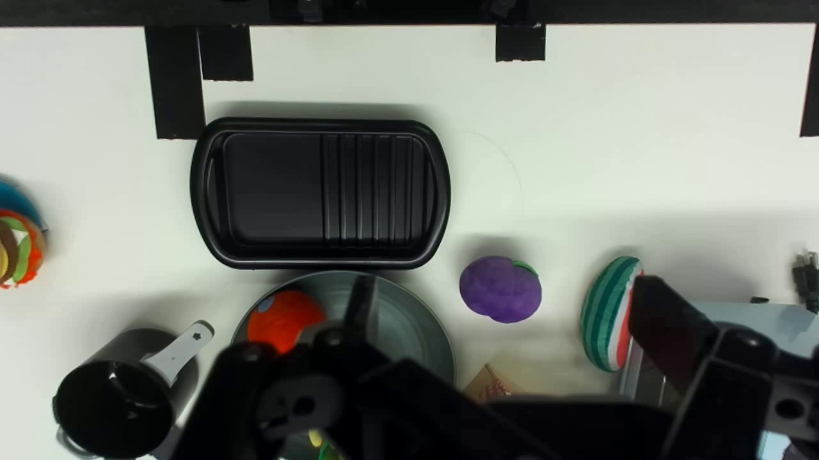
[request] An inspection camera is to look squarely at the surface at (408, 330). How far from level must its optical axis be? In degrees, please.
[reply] 83 deg
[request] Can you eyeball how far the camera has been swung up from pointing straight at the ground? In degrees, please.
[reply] 15 deg
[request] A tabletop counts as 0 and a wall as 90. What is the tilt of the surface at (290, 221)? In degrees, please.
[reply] 2 deg
